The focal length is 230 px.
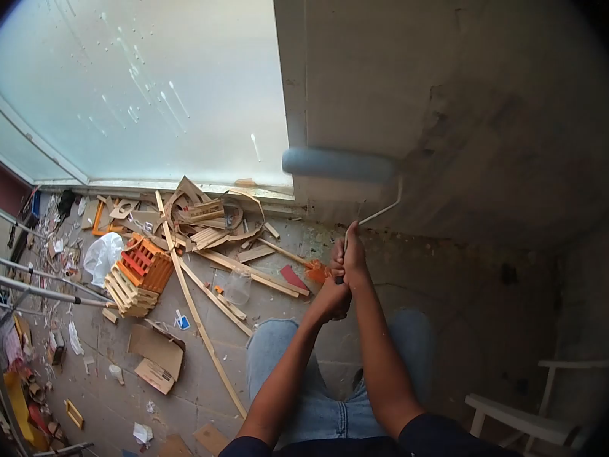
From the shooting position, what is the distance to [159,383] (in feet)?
2.027

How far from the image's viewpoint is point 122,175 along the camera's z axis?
83.9 cm

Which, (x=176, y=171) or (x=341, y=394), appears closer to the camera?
(x=341, y=394)

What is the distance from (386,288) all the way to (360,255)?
452 millimetres

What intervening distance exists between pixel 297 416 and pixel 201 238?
67.9cm

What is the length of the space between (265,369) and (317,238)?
0.524 meters

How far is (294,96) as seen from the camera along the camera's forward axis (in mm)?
366

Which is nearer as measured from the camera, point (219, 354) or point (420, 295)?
point (219, 354)

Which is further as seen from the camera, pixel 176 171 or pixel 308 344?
pixel 176 171

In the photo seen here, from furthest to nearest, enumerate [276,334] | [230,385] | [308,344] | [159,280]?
[159,280]
[230,385]
[276,334]
[308,344]

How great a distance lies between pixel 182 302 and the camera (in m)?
0.785

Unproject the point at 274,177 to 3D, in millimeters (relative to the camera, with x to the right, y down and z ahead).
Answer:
(-102, -177, 785)

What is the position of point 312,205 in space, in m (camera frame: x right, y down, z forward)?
(0.025, -0.074, 0.761)

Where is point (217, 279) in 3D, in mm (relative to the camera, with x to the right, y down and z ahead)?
(-321, 191, 812)

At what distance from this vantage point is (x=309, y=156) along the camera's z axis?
0.461 metres

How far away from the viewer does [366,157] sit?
454 millimetres

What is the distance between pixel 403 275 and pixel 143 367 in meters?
1.095

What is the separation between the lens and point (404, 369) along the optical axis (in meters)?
0.337

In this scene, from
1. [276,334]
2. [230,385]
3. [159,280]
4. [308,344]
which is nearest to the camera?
[308,344]

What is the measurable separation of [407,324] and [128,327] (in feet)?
3.375

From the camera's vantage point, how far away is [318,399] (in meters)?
0.410

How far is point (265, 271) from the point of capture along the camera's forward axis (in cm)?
82.2

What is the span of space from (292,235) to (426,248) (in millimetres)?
536
